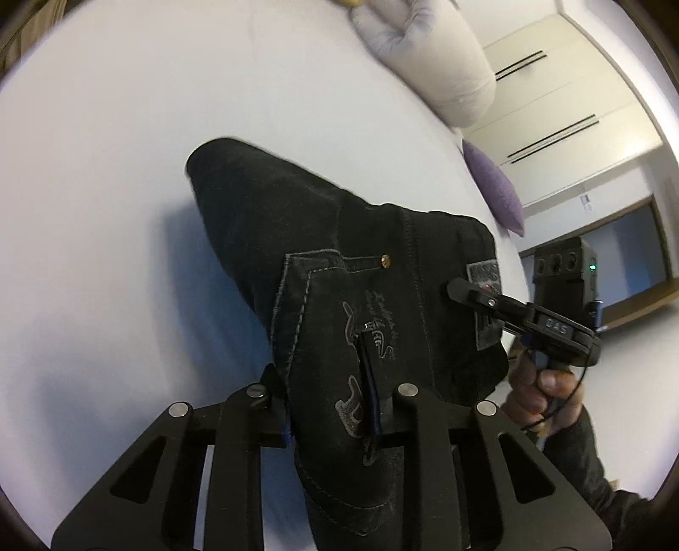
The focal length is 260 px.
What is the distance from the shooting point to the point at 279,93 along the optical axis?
0.26 meters

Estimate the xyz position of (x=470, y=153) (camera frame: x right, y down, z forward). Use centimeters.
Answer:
(56.2, -48.4, 88.0)

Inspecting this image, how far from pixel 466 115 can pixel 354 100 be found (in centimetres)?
82.2

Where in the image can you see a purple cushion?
(496,186)

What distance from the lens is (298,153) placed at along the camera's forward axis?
0.25 m

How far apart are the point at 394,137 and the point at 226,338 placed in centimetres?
46.5

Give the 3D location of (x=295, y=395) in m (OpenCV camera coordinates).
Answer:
(-0.012, 0.041, 0.079)

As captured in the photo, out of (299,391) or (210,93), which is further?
(210,93)

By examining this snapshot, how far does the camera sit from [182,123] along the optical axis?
0.17 metres

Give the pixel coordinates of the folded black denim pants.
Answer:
[339, 263]

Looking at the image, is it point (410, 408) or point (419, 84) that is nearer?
point (410, 408)

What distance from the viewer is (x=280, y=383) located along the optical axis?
84 mm

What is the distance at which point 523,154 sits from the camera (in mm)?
1813

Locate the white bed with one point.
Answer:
[106, 148]

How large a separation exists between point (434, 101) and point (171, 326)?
109.3cm

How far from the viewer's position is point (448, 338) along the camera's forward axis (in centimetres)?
17.2

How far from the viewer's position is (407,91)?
72.5cm

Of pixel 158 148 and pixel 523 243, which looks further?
pixel 523 243

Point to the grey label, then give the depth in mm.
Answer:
(487,335), 178 mm

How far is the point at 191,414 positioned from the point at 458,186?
76.5 centimetres

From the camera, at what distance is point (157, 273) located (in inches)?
5.23
